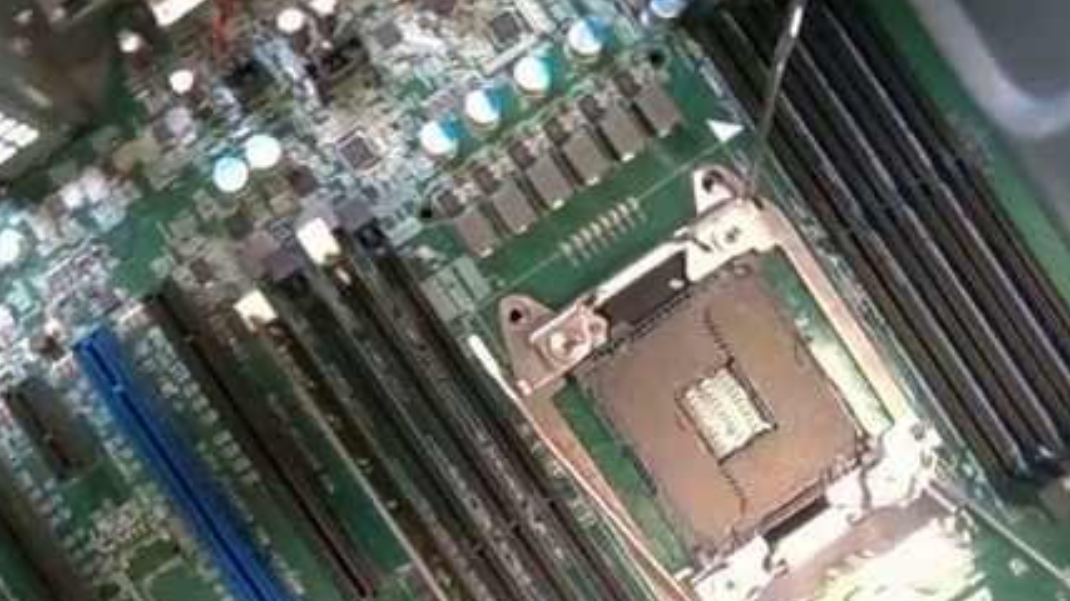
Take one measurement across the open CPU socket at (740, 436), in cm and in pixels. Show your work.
Real span ≈ 8.8 cm
Endpoints: (624, 268), (833, 571)
Span in pixels = √((833 - 624)² + (571 - 268)²) = 368 px
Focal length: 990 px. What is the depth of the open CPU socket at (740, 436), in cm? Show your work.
Distance = focal length × real span / span in pixels = 990 × 8.8 / 368 = 23.7 cm
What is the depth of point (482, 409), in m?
0.234
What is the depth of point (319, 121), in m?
0.238
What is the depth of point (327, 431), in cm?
23.9
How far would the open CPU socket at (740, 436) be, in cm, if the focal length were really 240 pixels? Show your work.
Distance = focal length × real span / span in pixels = 240 × 8.8 / 368 = 5.7 cm
